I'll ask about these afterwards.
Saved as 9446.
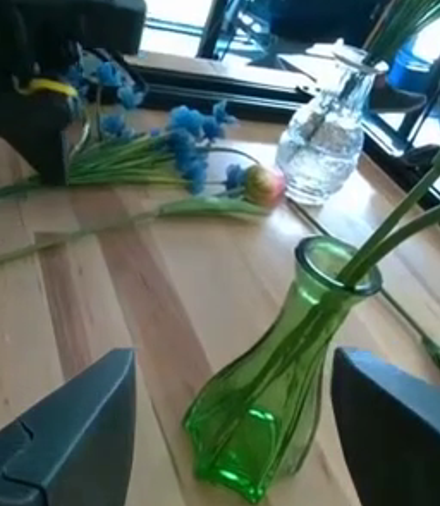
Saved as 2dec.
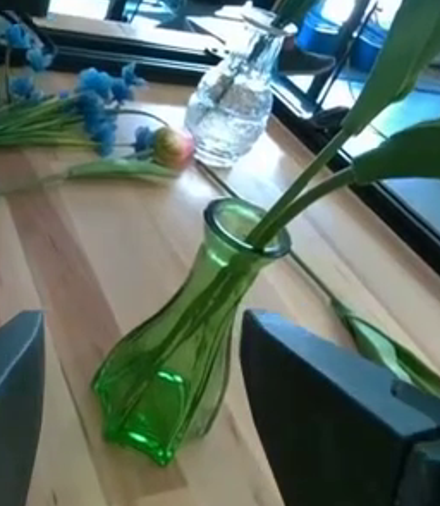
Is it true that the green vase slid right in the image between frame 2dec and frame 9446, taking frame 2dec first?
yes
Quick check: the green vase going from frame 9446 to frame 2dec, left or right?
left
